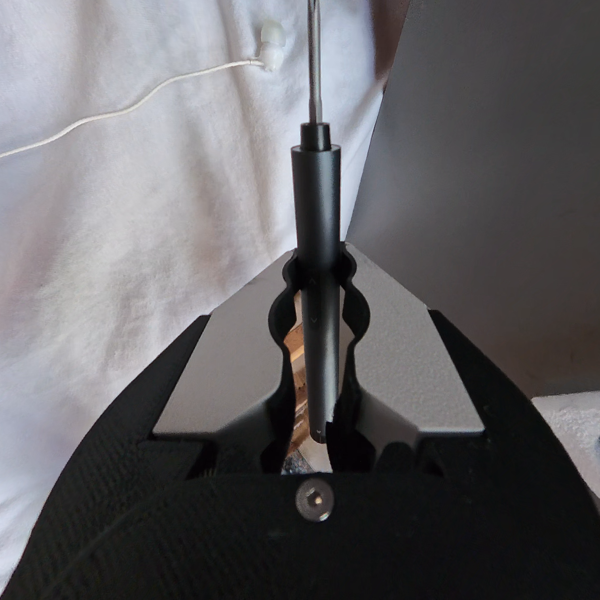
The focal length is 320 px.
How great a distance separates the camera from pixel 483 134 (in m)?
0.14

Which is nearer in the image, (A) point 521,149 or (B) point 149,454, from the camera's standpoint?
(B) point 149,454

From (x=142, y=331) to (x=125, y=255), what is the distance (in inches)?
1.89

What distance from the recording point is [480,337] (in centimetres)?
21.9

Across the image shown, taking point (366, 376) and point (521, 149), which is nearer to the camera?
point (366, 376)

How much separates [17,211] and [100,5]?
96 millimetres

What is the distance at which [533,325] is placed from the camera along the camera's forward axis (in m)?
0.18

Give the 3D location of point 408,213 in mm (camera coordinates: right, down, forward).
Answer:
(75, -59, 207)

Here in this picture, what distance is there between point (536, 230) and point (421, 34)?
0.11m

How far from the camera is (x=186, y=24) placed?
0.14 meters

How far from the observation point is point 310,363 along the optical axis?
0.14m

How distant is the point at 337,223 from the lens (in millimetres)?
111

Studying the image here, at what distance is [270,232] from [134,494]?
0.514 ft

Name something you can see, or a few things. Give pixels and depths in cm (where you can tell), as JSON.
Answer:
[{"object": "white shirt", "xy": [84, 185], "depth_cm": 15.5}, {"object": "slim dark grey screwdriver", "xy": [318, 210], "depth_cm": 10.6}, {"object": "white earphone cable", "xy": [106, 115]}]

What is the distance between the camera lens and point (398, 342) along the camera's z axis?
84 mm

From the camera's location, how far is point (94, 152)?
151 millimetres

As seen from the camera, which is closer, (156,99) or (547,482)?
(547,482)

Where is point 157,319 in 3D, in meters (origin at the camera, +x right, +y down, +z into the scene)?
(-0.084, 0.011, 0.199)
